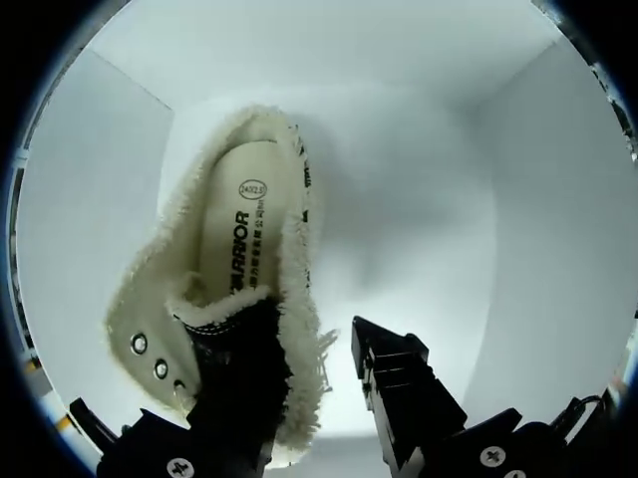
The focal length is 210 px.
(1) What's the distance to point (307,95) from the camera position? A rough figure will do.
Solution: Approximately 133 millimeters
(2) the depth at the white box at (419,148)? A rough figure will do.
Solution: Approximately 136 millimeters
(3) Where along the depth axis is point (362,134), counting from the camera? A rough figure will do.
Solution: Approximately 135 millimeters
